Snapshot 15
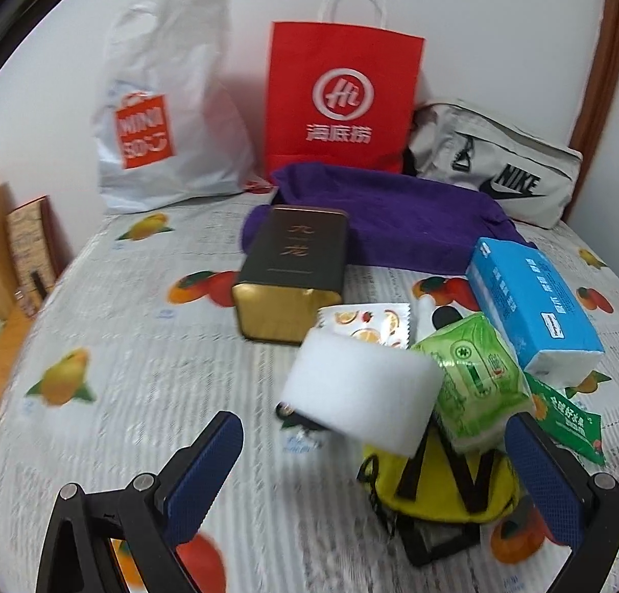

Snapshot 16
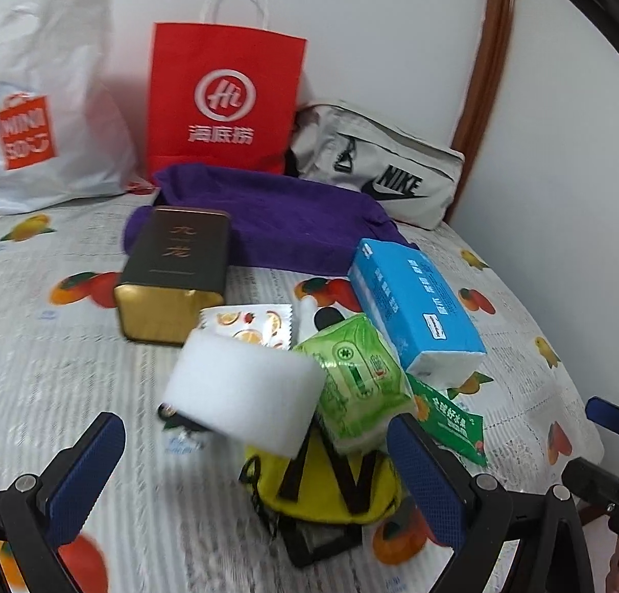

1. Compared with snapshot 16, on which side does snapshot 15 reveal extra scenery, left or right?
left
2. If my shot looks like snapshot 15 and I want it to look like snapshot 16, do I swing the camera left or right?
right
